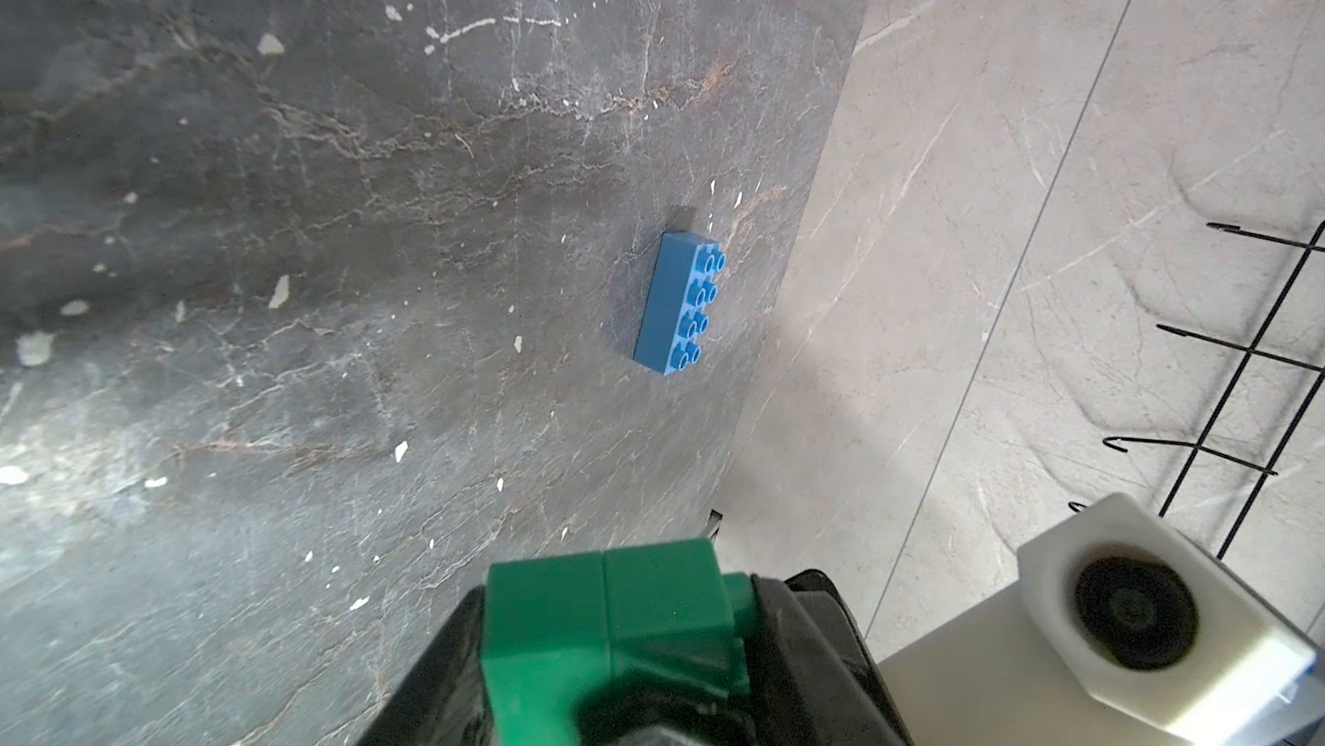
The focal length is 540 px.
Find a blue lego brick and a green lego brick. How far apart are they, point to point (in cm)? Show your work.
Blue lego brick: at (674, 305), depth: about 25.6 cm
Green lego brick: at (606, 638), depth: about 7.4 cm
Difference in the image plane: about 5.3 cm
Depth difference = 25.6 - 7.4 = 18.2 cm
Distance = sqrt(difference in the image plane^2 + depth difference^2) = sqrt(5.3^2 + 18.2^2) = 19.0 cm
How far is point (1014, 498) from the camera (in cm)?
47.5
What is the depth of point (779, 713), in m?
0.075
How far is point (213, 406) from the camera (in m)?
0.109
